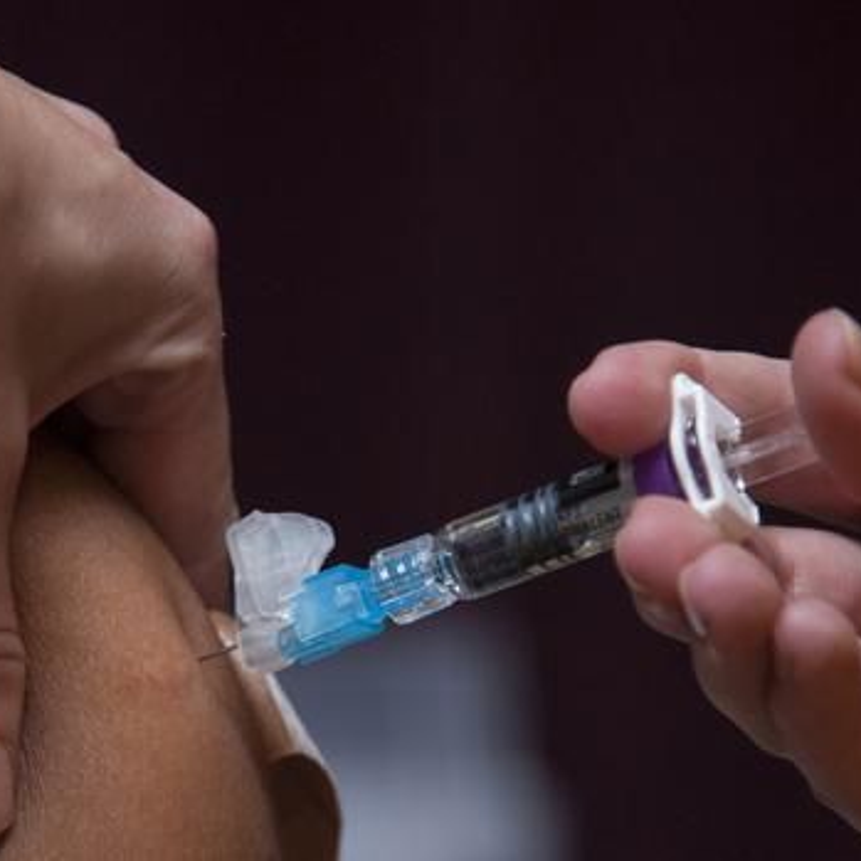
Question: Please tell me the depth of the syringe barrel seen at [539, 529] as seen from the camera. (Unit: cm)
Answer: 40.5 centimetres

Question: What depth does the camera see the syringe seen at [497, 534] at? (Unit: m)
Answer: 0.409 metres

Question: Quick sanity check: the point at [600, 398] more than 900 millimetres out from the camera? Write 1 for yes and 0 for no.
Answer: 0

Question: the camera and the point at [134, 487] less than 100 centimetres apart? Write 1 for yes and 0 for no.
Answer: 1

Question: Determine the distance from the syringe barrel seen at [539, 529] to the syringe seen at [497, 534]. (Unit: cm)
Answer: 0.7 centimetres

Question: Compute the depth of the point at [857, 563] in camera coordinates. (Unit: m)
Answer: 0.448 metres

